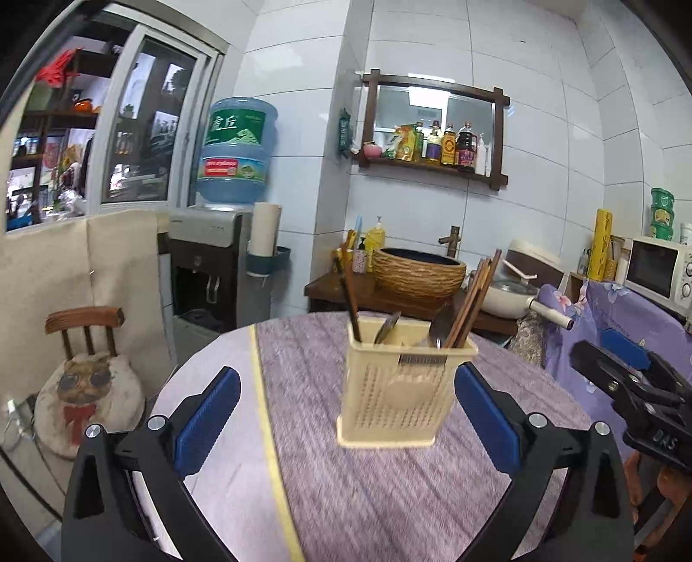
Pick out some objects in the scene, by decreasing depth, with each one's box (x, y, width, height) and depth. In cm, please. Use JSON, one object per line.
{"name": "yellow soap bottle", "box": [365, 216, 20, 56], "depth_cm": 123.0}
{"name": "woven basin", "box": [373, 248, 93, 50], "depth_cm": 88.1}
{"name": "white electric pot", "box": [481, 260, 92, 70], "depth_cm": 77.9}
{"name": "blue water jug", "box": [196, 98, 81, 106], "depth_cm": 71.7}
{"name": "metal spoon", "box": [422, 303, 35, 46], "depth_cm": 31.0}
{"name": "metal spoon", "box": [373, 312, 28, 32], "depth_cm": 30.7}
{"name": "brown wooden chopstick", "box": [443, 258, 46, 90], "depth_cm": 30.5}
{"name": "brown wooden chopstick", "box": [454, 249, 48, 99], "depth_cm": 29.2}
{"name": "cream plastic utensil holder", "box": [337, 316, 140, 132], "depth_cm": 26.6}

